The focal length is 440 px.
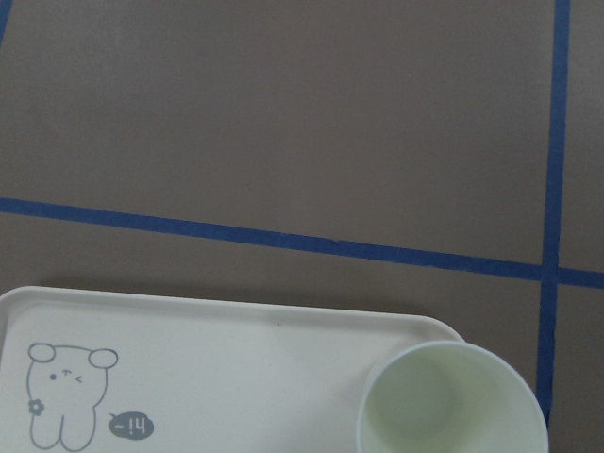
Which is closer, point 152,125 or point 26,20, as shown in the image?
point 152,125

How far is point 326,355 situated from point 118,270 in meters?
0.145

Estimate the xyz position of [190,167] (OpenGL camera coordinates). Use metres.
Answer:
(-0.075, 0.041, -0.295)

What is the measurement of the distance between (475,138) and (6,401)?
342 mm

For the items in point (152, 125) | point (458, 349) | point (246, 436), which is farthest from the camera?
point (152, 125)

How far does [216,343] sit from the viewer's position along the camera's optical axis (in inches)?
10.66

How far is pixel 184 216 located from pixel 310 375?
129 millimetres

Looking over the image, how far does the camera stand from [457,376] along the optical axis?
0.249 meters

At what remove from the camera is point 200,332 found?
272 millimetres

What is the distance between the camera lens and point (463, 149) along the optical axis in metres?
0.284

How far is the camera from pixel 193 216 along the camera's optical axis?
0.948 ft

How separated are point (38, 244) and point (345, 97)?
229mm

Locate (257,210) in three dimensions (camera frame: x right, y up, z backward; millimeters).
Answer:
(-30, 12, -287)

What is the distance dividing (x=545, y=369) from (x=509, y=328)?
0.100 ft

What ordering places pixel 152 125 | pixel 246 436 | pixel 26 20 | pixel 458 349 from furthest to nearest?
pixel 26 20 → pixel 152 125 → pixel 246 436 → pixel 458 349

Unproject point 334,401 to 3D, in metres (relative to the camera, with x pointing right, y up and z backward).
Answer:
(0.019, -0.102, -0.260)

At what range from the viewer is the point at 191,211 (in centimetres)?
28.9

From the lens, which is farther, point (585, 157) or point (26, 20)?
point (26, 20)

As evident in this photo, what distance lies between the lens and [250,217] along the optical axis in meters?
0.286

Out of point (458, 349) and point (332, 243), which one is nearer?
point (458, 349)

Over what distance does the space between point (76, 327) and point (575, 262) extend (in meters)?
0.312

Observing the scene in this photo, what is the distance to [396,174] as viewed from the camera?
11.18 inches

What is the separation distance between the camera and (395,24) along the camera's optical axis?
11.86 inches
